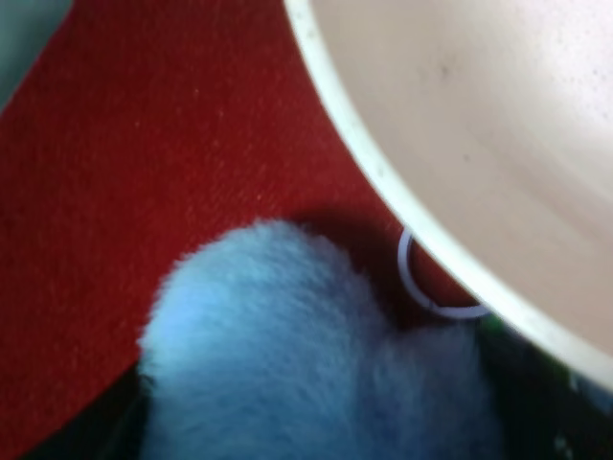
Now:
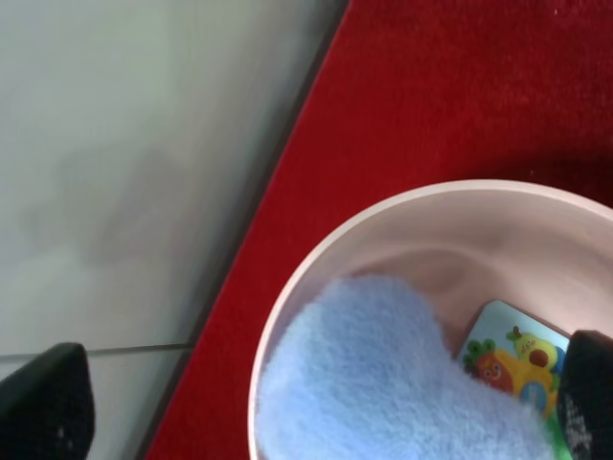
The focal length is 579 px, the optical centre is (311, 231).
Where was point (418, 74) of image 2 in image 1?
out of view
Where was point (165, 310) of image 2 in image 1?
out of view
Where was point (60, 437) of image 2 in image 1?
on the gripper
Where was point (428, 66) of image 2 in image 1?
out of view
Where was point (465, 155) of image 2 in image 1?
out of view
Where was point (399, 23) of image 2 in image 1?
out of view
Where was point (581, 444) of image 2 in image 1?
on the gripper
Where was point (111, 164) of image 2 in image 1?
out of view
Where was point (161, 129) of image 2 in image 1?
out of view
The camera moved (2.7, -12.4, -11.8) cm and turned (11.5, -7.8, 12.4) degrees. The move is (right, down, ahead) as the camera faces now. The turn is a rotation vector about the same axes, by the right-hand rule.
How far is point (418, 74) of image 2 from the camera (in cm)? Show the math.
Same point in image 1: out of view, so can't triangulate
Estimated depth ~ 28.4 cm
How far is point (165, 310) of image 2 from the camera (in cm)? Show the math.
Same point in image 1: out of view, so can't triangulate
Estimated depth ~ 34.2 cm
